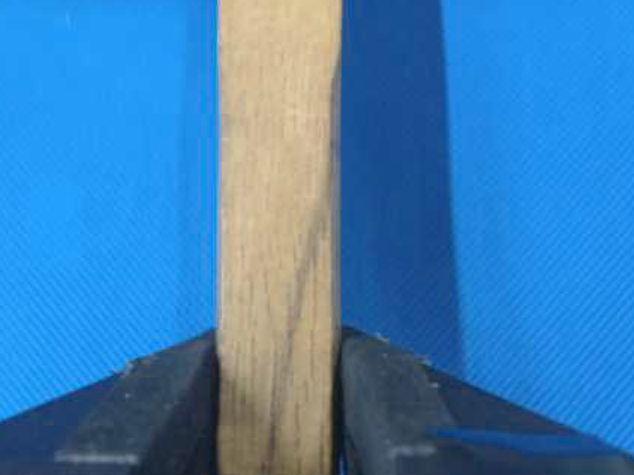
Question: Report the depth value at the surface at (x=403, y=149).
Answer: The camera is 20.0 centimetres from the surface at (x=403, y=149).

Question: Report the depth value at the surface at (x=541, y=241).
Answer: The camera is 19.6 centimetres from the surface at (x=541, y=241).

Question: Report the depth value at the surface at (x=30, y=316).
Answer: The camera is 19.6 centimetres from the surface at (x=30, y=316).

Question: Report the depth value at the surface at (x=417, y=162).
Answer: The camera is 19.9 centimetres from the surface at (x=417, y=162).

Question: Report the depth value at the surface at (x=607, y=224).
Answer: The camera is 19.8 centimetres from the surface at (x=607, y=224).

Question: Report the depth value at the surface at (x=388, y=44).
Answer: The camera is 20.6 centimetres from the surface at (x=388, y=44).

